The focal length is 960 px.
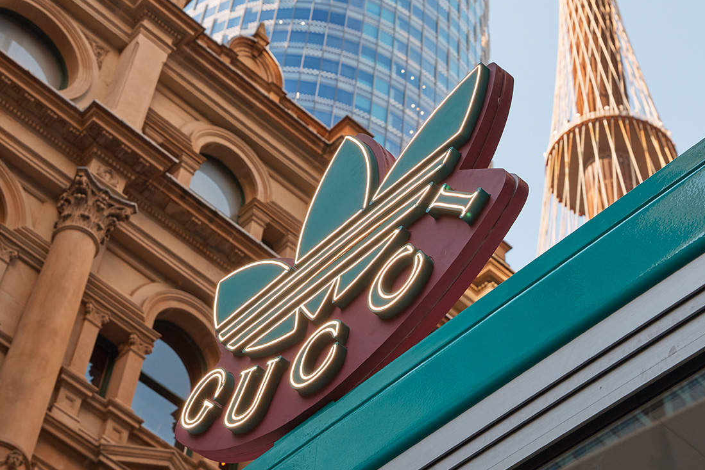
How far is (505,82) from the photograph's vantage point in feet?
27.3

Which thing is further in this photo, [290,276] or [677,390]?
[290,276]

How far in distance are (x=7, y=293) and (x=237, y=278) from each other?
7.86 meters

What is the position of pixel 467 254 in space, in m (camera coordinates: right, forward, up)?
(0.90, 7.47, -0.15)

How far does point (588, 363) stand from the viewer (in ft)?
14.3

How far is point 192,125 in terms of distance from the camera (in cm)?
2264

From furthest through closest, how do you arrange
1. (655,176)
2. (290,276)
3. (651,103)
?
(651,103) → (290,276) → (655,176)

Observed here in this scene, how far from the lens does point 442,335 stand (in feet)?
18.5

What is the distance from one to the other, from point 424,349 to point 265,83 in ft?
68.4

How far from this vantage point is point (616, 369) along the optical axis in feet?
13.8

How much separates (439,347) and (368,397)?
642 mm

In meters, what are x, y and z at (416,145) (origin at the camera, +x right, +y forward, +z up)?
(0.57, 8.65, 0.81)

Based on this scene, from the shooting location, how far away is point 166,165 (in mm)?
19226

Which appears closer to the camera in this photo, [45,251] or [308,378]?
[308,378]

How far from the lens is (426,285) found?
7.38 meters

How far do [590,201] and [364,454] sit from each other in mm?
27505

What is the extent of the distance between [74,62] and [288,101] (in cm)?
679

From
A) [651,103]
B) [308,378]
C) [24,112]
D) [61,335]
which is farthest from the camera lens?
[651,103]

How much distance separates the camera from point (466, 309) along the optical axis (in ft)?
18.4

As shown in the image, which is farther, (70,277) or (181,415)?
(70,277)

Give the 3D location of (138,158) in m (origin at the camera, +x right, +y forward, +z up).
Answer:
(-4.21, 18.90, 1.50)

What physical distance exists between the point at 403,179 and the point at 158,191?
1174cm

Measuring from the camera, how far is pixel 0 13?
68.0ft
